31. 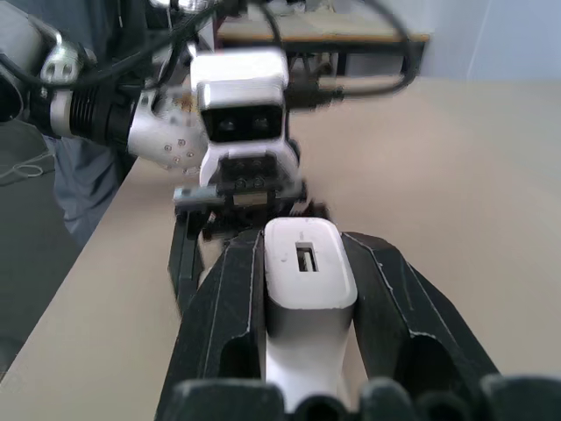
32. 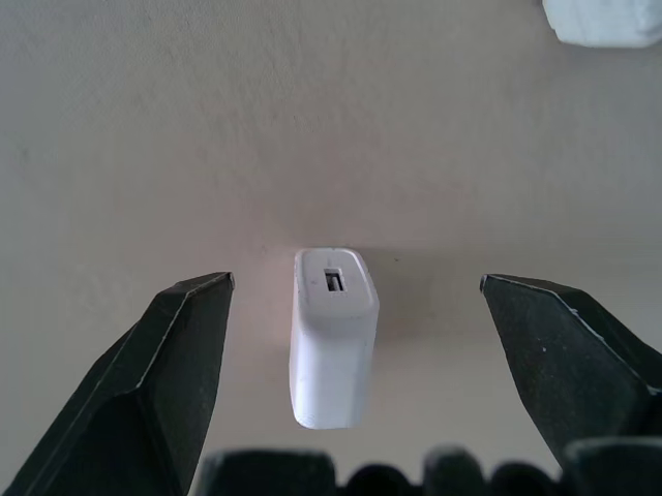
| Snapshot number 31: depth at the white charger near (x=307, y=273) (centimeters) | 8.6 |
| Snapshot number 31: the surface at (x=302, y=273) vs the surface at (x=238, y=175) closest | surface at (x=302, y=273) |
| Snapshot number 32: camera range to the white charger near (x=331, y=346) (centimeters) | 10.0 |
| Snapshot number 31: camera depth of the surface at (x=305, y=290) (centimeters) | 8.1 |
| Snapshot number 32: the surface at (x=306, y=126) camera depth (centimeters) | 12.8 |
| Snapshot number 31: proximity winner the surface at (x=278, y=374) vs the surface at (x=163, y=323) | surface at (x=278, y=374) |
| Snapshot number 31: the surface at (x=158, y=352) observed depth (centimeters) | 17.7 |
